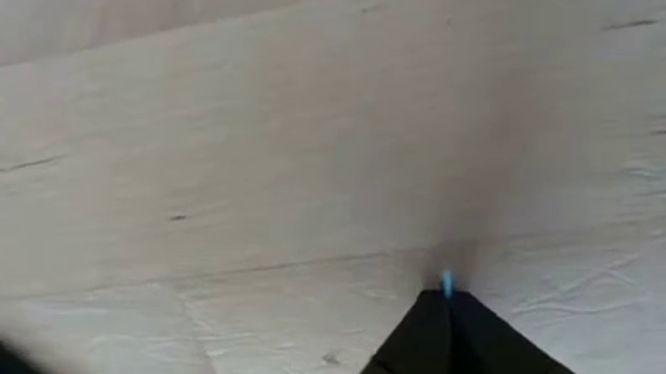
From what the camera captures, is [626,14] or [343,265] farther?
[343,265]

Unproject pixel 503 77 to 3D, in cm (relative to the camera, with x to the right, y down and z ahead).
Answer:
(2.6, -1.7, 8.2)

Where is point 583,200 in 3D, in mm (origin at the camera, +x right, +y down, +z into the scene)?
(43, 2, 88)

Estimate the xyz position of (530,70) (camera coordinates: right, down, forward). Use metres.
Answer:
(0.030, -0.018, 0.081)

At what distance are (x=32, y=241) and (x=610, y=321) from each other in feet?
0.370

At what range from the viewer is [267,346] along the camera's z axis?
0.371ft

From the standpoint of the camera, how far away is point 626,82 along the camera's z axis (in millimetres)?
79

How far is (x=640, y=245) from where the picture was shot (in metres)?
0.089

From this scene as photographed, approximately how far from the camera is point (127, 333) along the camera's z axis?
4.65 inches

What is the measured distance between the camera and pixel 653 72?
7.7cm

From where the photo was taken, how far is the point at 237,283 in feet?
0.353

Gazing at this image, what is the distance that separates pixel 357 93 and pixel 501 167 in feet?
0.088

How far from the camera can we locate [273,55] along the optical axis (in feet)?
0.287

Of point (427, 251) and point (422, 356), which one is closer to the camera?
point (422, 356)

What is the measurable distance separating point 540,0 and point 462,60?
1.4 centimetres

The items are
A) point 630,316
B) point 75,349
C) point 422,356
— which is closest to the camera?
point 422,356

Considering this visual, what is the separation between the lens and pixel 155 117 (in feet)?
0.314

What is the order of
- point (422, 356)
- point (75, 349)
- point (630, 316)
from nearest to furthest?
point (422, 356), point (630, 316), point (75, 349)

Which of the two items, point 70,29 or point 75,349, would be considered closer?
point 70,29

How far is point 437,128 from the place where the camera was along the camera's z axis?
87 mm

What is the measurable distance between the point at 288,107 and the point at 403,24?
2.3 centimetres
